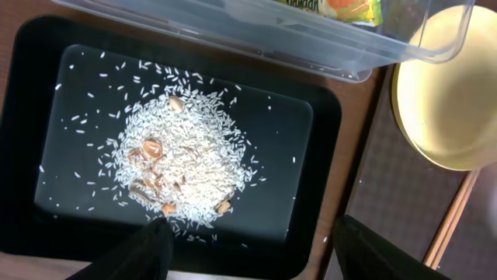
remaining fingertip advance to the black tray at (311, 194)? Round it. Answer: roughly 0.14 meters
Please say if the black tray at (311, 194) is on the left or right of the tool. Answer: right
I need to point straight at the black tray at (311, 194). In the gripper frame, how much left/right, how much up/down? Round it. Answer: 0.06 meters to the right / 0.09 meters down
